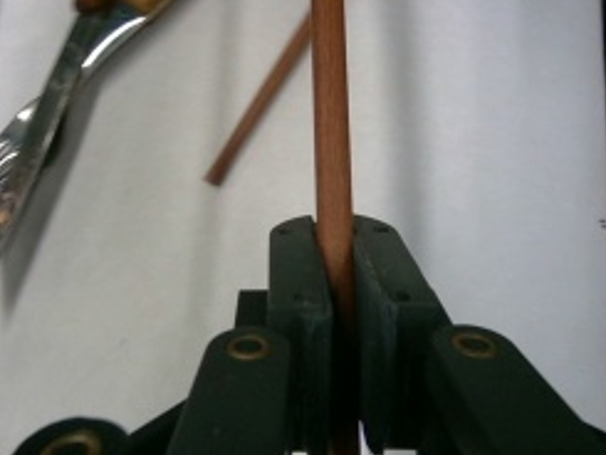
Depth of the spot at pixel 6,273 from the viewer in mm? Leave out the unit. 174
Tell me if the spot at pixel 43,315 is nearer to the camera than 400 millimetres. Write 1 for yes and 0 for no. 1
how much further back is the spot at pixel 159,310 compared to the spot at pixel 305,288
Measure in mm. Leave out the unit. 84
